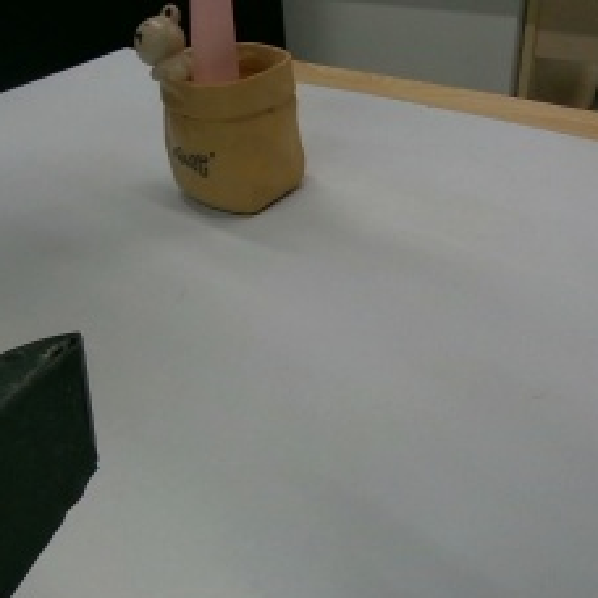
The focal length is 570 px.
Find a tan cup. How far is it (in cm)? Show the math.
Position in the image: (232, 132)
Endpoints: (165, 138), (298, 122)
Apparent size = sqrt((298 - 165)^2 + (138 - 122)^2) = 134 px
Physical size ≈ 7.7 cm
Distance from the camera = focal length * physical size / apparent size = 570 * 7.7 / 134 = 32.8 cm
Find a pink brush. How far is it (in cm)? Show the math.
Position in the image: (213, 38)
Endpoints: (194, 42), (235, 40)
Apparent size = sqrt((235 - 194)^2 + (42 - 40)^2) = 41 px
Physical size ≈ 2.2 cm
Distance from the camera = focal length * physical size / apparent size = 570 * 2.2 / 41 = 30.6 cm
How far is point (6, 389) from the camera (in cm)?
7.0
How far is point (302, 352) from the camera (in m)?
0.243
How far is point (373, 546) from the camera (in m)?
0.174
